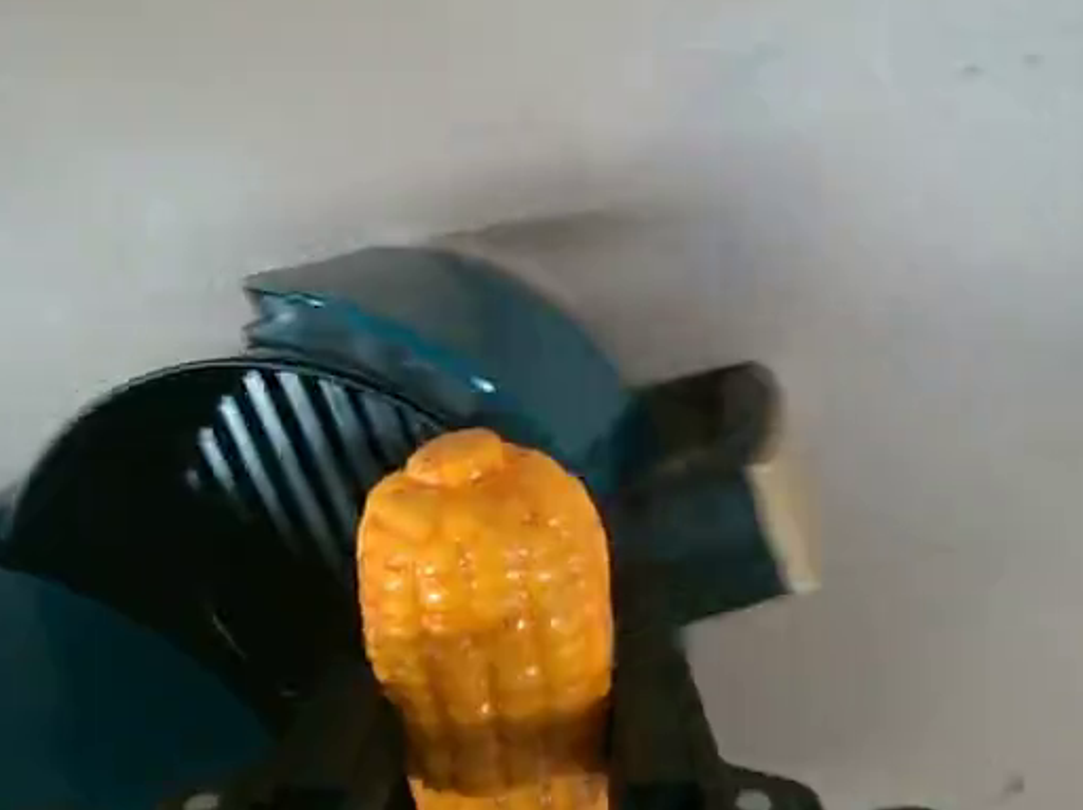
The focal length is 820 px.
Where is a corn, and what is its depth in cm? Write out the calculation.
Pixel: (490, 616)
Opposite edges: (379, 689), (610, 676)
Span in pixels = sqrt((610 - 379)^2 + (689 - 676)^2) = 231 px
True span: about 3.6 cm
Depth = focal length * true span / span in pixels = 820 * 3.6 / 231 = 12.8 cm
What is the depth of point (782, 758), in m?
0.35
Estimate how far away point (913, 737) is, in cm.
34.1
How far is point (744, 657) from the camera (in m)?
0.34
